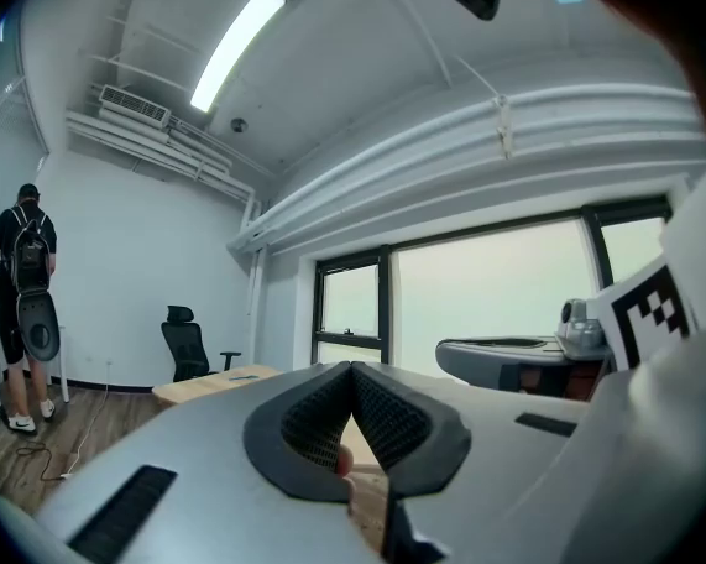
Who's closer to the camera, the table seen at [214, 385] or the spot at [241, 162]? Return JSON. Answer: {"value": "table seen at [214, 385]"}
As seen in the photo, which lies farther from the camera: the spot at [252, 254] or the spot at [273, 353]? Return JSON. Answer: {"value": "spot at [252, 254]"}
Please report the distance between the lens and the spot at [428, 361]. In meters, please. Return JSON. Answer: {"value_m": 1.40}
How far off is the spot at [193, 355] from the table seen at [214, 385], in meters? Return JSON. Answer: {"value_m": 1.19}
